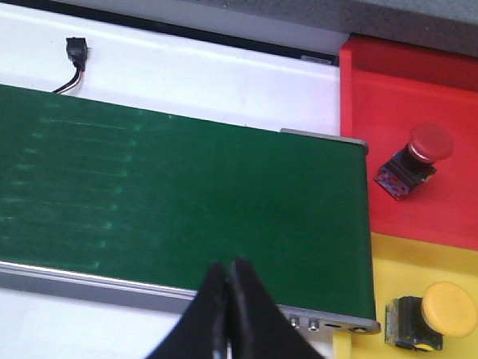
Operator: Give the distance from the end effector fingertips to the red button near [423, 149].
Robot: about 29.1 cm
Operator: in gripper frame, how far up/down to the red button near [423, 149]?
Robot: down: 2.3 cm
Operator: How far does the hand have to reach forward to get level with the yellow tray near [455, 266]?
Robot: about 21.9 cm
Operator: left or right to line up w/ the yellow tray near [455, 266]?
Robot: right
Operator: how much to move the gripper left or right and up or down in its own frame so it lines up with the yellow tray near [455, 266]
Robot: right: 20.4 cm / down: 12.7 cm
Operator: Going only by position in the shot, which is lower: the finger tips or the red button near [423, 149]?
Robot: the finger tips
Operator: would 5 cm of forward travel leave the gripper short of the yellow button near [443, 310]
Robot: yes
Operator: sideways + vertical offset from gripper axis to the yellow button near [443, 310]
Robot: right: 14.4 cm / down: 10.6 cm
